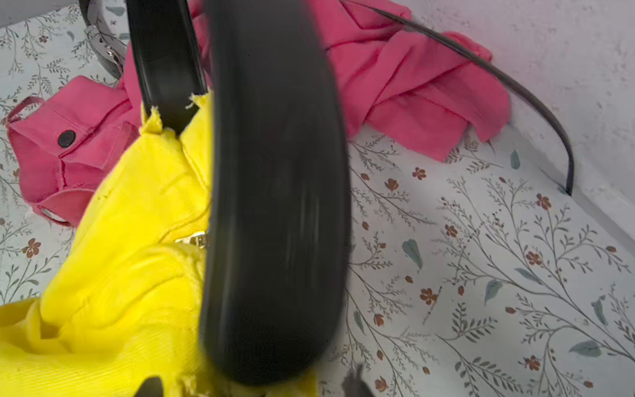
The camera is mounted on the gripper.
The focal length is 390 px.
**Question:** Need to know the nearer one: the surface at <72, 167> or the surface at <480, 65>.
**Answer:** The surface at <72, 167>.

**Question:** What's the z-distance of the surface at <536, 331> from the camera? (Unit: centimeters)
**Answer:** 44.3 centimetres.

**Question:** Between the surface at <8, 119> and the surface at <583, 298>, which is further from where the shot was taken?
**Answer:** The surface at <583, 298>.

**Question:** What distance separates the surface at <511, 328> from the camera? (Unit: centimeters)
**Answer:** 43.9 centimetres.

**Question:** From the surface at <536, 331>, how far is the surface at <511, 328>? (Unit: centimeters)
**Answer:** 2.6 centimetres.

